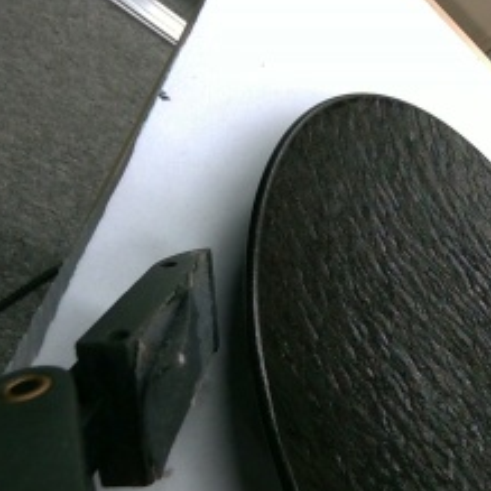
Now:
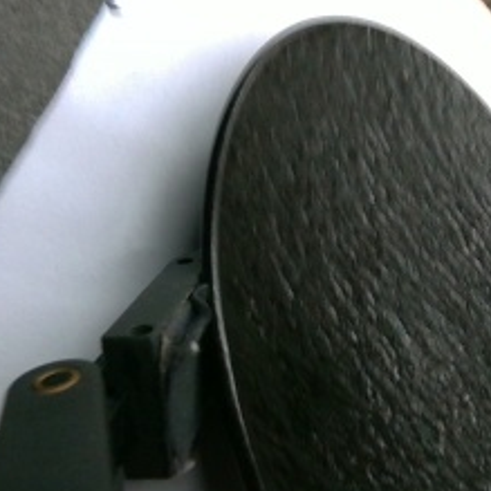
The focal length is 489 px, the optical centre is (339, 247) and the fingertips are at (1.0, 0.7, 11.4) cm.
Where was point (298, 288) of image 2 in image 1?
[322, 331]
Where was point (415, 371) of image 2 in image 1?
[426, 403]
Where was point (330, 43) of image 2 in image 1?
[344, 118]
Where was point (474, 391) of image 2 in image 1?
[481, 422]
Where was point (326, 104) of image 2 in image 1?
[342, 170]
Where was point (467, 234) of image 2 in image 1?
[472, 277]
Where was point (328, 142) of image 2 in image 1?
[344, 202]
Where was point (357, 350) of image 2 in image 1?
[373, 384]
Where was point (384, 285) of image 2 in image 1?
[396, 327]
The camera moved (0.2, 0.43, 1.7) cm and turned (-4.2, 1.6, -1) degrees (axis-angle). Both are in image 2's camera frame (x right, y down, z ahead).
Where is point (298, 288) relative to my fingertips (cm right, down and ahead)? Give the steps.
Match in image 1: (322, 331)
Lens distortion: small
Without the rotation = (322, 331) rotated by (4.2, -1.6, 1) degrees = (307, 294)
Parallax in x = 307 - 298 = 9 px, too small to triangulate
Depth ≈ 9.7 cm
Right of the camera = (x - centre x) * depth / focal length = (298 - 339) * 9.7 / 489 = -0.8 cm
Down from the camera = (y - centre y) * depth / focal length = (288 - 247) * 9.7 / 489 = 0.8 cm
Offset = (right, down, depth) - fingertips = (-0.8, 0.8, 9.7) - (1.0, 0.7, 11.4) = (-1.8, 0.1, -1.7) cm
Between the fingers? yes
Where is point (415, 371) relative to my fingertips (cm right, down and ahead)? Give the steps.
Match in image 1: (426, 403)
Lens distortion: small
Without the rotation = (426, 403) rotated by (4.2, -1.6, 1) degrees = (408, 365)
Parallax in x = 408 - 415 = -7 px, too small to triangulate
Depth ≈ 12.7 cm
Right of the camera = (x - centre x) * depth / focal length = (415 - 339) * 12.7 / 489 = 2.0 cm
Down from the camera = (y - centre y) * depth / focal length = (371 - 247) * 12.7 / 489 = 3.2 cm
Offset = (right, down, depth) - fingertips = (2.0, 3.2, 12.7) - (1.0, 0.7, 11.4) = (1.0, 2.5, 1.3) cm
Between the fingers? no
